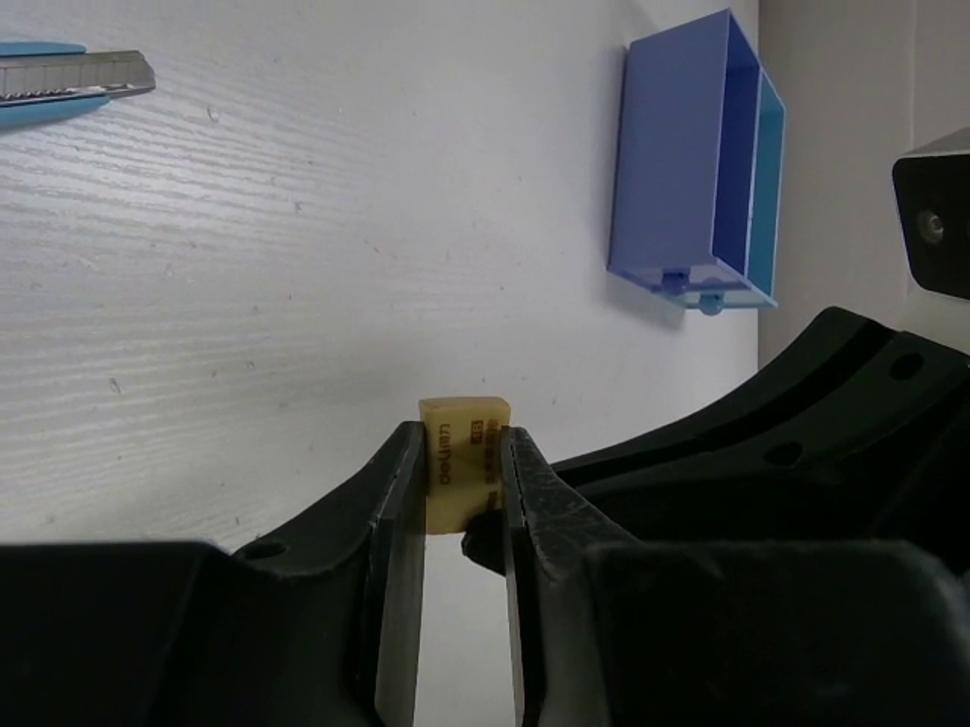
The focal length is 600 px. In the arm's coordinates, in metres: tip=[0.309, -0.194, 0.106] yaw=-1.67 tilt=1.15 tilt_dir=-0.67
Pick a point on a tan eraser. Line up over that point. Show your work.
Tan eraser: pixel (463, 424)
Spot straight below the gripper: (466, 436)
Gap right in the image ≈ -0.005 m
Gap up in the image ≈ 0.003 m
Image right, in the arm's axes = (cos(yaw), sin(yaw)) = (cos(-1.67), sin(-1.67)) = (-0.099, -0.995)
Image up, in the arm's axes = (-sin(yaw), cos(yaw)) = (0.995, -0.099)
Move = gap right * image right + gap up * image up = -0.005 * (-0.099, -0.995) + 0.003 * (0.995, -0.099) = (0.003, 0.005) m
New position = tip + move = (0.309, -0.194) + (0.003, 0.005) = (0.312, -0.189) m
Length of the move = sqrt(0.003^2 + 0.005^2) = 0.006 m
Lined up already (within 0.02 m)? 0.006 < 0.02, so yes
